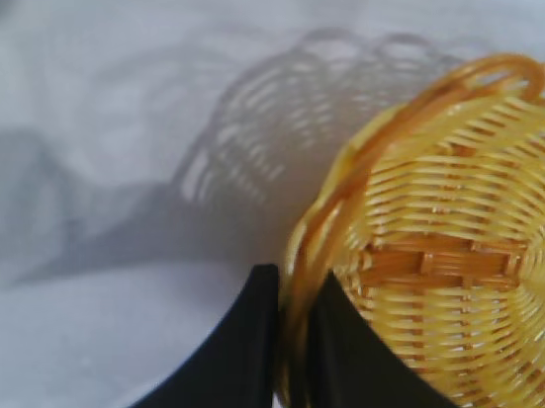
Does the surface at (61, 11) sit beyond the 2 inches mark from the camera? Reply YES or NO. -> YES.
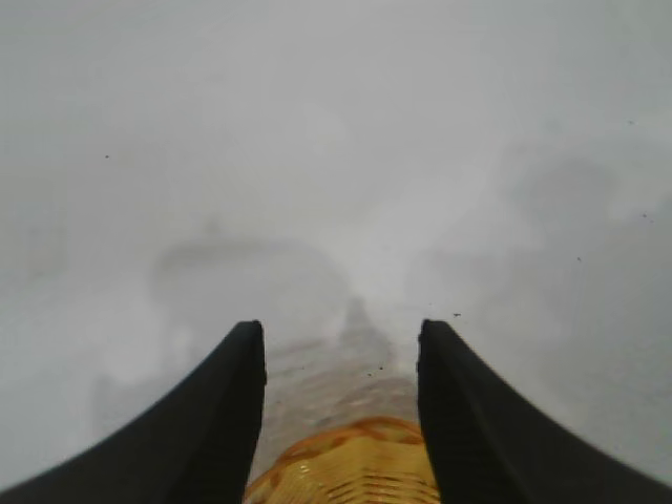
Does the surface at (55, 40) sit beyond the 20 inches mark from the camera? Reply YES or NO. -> NO.
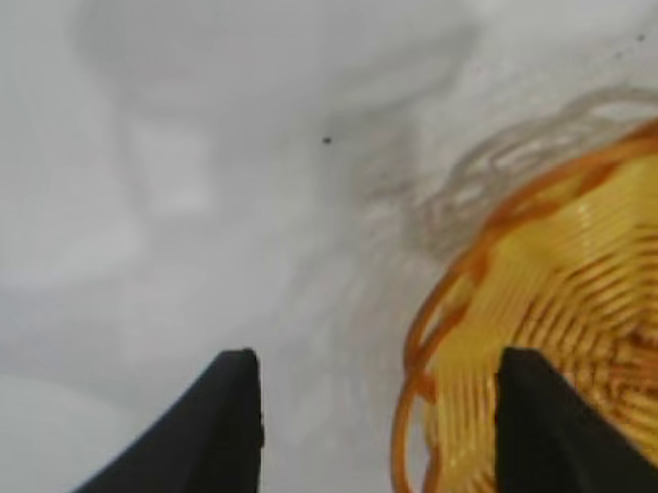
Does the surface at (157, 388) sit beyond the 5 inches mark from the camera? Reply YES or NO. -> YES.
